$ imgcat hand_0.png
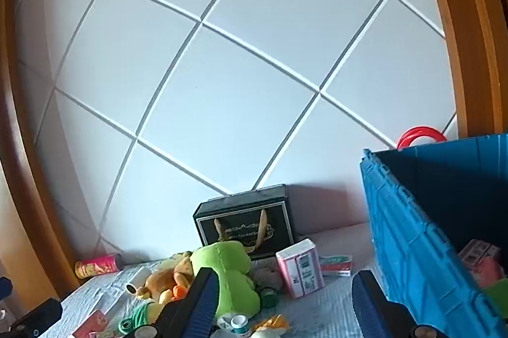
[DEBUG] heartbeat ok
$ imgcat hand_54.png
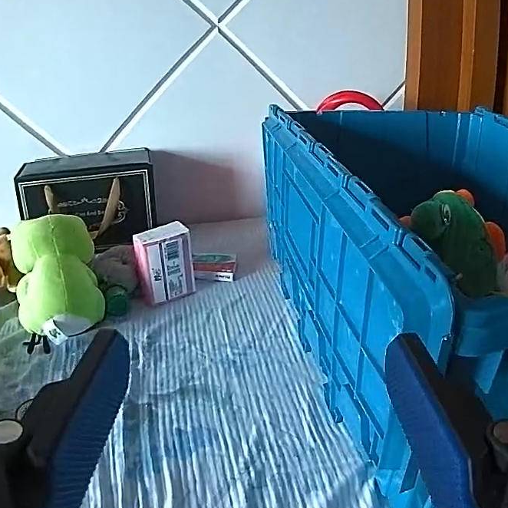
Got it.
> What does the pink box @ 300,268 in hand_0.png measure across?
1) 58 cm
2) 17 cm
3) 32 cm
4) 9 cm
4
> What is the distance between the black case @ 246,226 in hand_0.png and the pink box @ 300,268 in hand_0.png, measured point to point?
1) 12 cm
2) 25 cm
2
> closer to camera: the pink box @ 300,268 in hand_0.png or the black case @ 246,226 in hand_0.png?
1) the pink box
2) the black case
1
